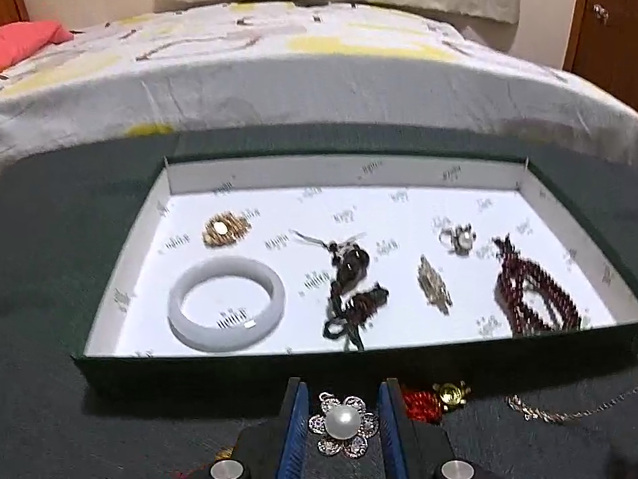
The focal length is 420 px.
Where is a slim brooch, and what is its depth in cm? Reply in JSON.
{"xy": [434, 281], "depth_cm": 25.4}
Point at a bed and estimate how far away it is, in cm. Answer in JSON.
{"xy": [237, 78], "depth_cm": 49.2}
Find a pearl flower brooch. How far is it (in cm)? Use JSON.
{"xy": [344, 425], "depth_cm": 11.7}
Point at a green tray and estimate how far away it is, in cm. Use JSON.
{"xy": [363, 371], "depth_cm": 18.3}
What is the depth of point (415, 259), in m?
0.279
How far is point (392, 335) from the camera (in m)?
0.227
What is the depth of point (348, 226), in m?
0.302
